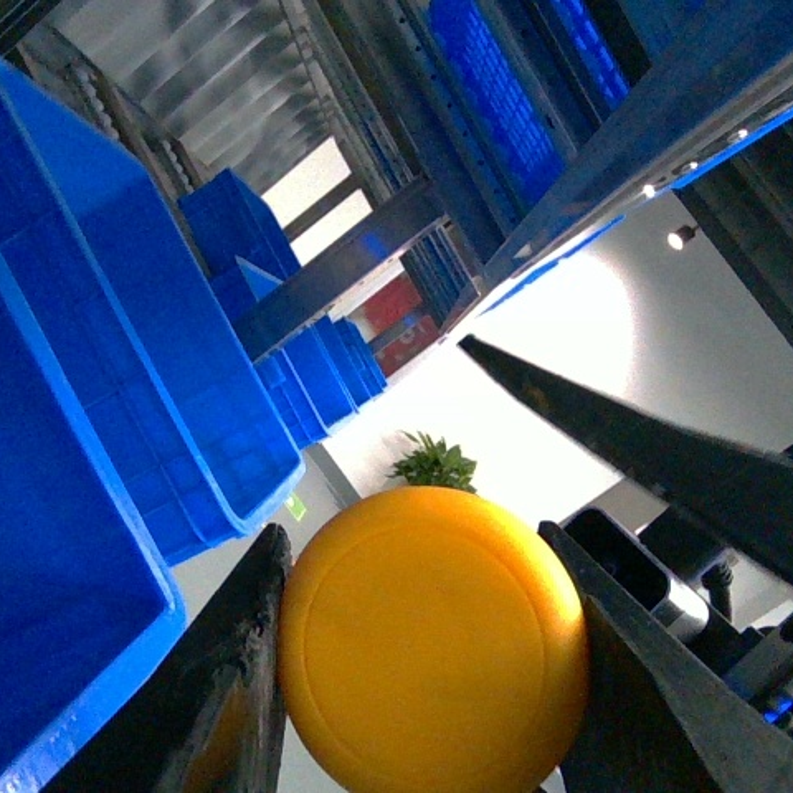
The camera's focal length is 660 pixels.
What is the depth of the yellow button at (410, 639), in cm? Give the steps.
True size: about 3.7 cm
Opposite edges: (280, 639), (585, 639)
Size in pixels = 585 - 280 = 305 px
Depth = focal length * true size / size in pixels = 660 * 3.7 / 305 = 8.0 cm
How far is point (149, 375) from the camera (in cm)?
46.9
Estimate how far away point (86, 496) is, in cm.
32.3
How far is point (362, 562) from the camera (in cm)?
8.0
